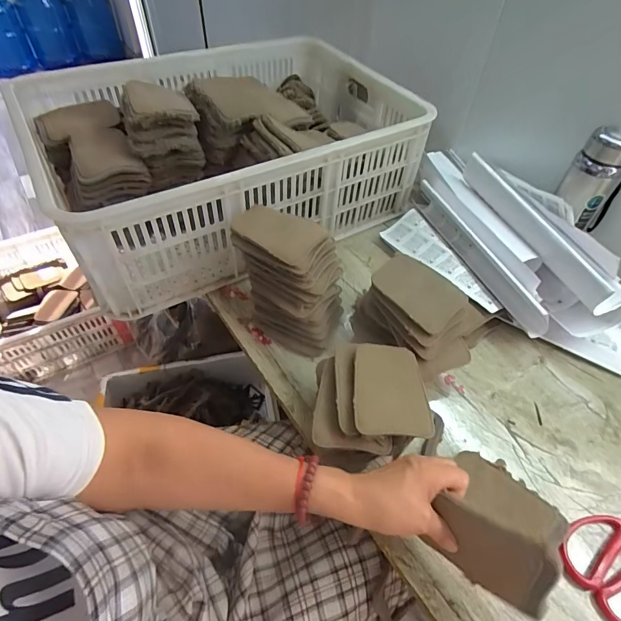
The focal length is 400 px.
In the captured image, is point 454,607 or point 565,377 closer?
point 454,607

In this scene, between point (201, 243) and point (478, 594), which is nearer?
point (478, 594)

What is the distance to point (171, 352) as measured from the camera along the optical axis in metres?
1.005

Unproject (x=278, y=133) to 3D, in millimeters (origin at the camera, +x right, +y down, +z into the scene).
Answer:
(-50, -279, 622)

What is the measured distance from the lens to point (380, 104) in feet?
2.568

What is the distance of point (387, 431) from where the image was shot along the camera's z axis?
42.0 centimetres

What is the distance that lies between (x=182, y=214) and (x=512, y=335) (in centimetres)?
52.3

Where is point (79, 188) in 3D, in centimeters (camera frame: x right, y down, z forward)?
(-35.1, -18.5, 60.0)

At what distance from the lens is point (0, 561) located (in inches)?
8.19

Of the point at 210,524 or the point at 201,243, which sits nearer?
the point at 210,524

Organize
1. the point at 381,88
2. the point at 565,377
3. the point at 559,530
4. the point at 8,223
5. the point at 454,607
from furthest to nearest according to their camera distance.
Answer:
the point at 8,223 → the point at 381,88 → the point at 565,377 → the point at 559,530 → the point at 454,607

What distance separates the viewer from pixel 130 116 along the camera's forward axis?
1.939 ft

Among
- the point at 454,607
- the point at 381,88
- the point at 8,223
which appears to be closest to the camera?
the point at 454,607

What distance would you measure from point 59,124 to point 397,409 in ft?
2.436

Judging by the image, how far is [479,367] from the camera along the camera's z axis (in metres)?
0.577

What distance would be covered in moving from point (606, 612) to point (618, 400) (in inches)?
10.79

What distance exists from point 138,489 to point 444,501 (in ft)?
0.887

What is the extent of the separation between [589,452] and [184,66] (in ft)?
3.228

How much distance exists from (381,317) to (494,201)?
0.337 metres

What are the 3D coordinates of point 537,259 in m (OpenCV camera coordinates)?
(0.352, -0.079, 0.615)

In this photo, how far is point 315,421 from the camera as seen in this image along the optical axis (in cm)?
44.3

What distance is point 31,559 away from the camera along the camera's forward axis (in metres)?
0.220

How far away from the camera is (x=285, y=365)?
571 millimetres
